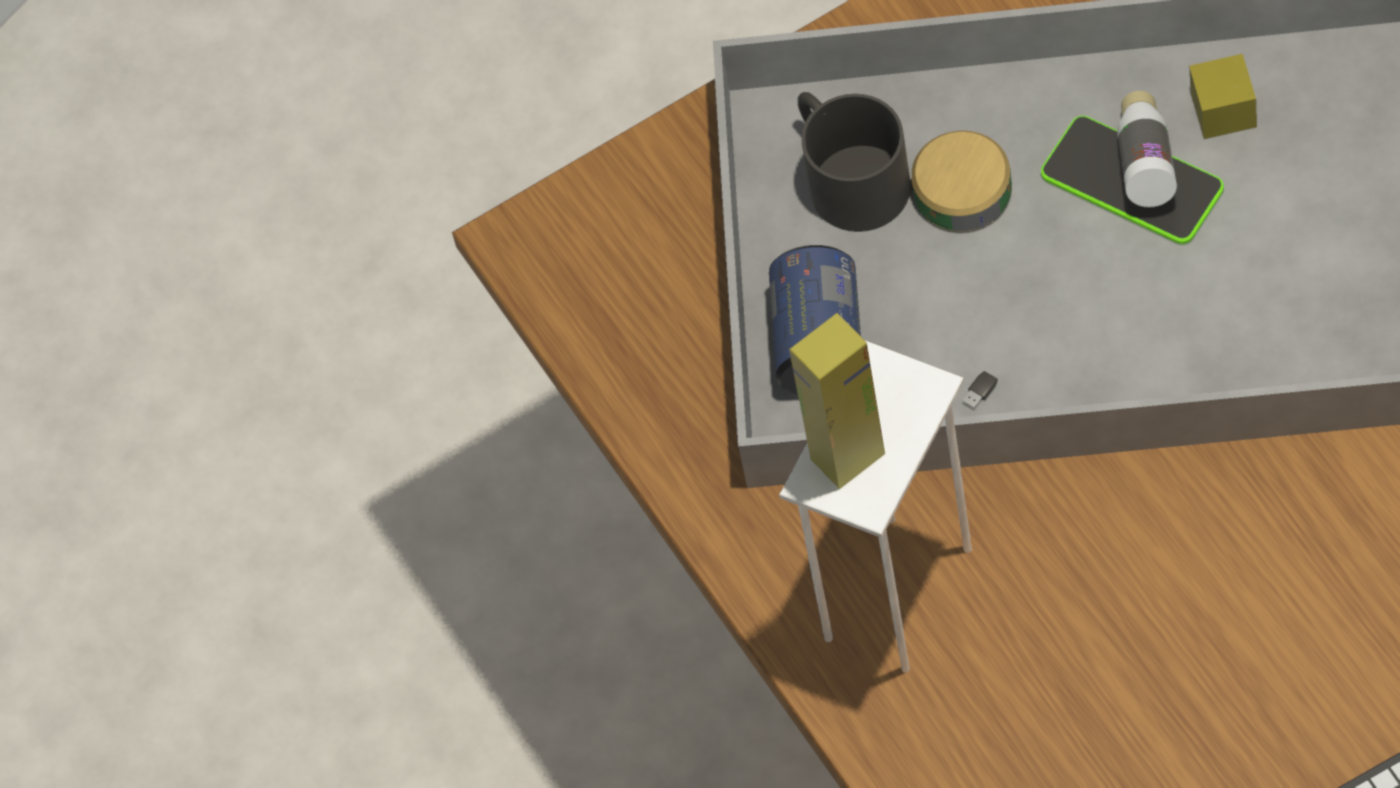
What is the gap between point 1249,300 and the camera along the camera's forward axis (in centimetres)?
456.7

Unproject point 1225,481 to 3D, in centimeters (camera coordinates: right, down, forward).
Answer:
(43.7, 7.3, 449.0)

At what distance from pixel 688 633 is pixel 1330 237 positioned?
89.7cm

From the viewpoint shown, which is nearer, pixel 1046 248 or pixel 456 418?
pixel 1046 248

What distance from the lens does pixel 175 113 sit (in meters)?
5.55

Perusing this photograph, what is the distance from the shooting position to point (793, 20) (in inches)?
217.45

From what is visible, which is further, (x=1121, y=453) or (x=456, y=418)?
(x=456, y=418)

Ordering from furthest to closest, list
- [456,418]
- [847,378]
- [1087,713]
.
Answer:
[456,418], [1087,713], [847,378]

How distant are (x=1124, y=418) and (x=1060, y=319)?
14.9cm

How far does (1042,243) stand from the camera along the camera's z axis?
461.5 cm

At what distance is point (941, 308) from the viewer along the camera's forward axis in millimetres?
4595

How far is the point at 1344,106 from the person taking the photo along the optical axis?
4.65 meters

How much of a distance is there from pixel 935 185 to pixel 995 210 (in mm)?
56

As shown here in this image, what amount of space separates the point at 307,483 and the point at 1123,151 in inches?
42.78

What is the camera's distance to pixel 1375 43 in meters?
4.67

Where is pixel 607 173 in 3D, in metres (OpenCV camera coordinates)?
(-0.081, -0.192, 4.700)

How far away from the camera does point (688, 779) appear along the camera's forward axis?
5.12 metres
